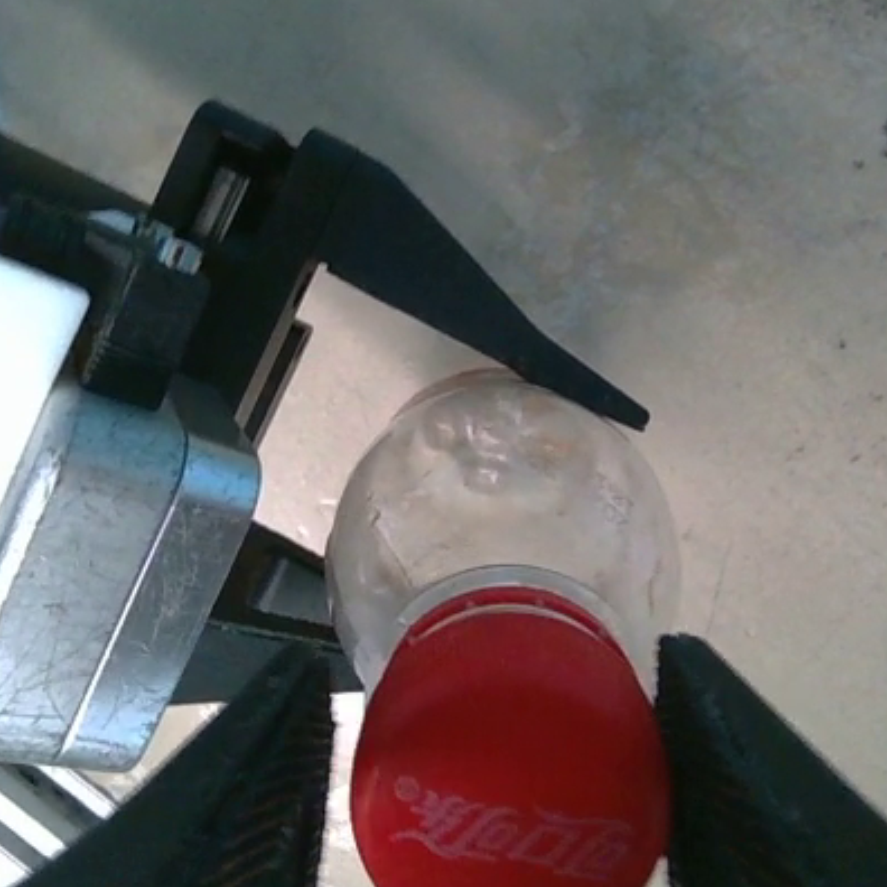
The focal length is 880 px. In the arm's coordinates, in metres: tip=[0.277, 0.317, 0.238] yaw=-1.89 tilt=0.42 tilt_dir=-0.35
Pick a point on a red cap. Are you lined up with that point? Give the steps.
Red cap: at (509, 771)
Where the gripper would land: (495, 683)
Gap right in the picture ≈ 0.001 m
Gap up in the picture ≈ 0.000 m
Picture right, in the arm's axes = (cos(yaw), sin(yaw)) = (cos(-1.89), sin(-1.89)) = (-0.314, -0.949)
Picture up, in the arm's axes = (-sin(yaw), cos(yaw)) = (0.949, -0.314)
Move = gap right * picture right + gap up * picture up = 0.001 * (-0.314, -0.949) + 0.000 * (0.949, -0.314) = (0.000, -0.001) m
Goal = tip + move = (0.277, 0.317) + (0.000, -0.001) = (0.277, 0.316) m
Length of the move = sqrt(0.000^2 + (-0.001)^2) = 0.001 m
Lined up (within 0.02 m)? 0.001 < 0.02, so yes
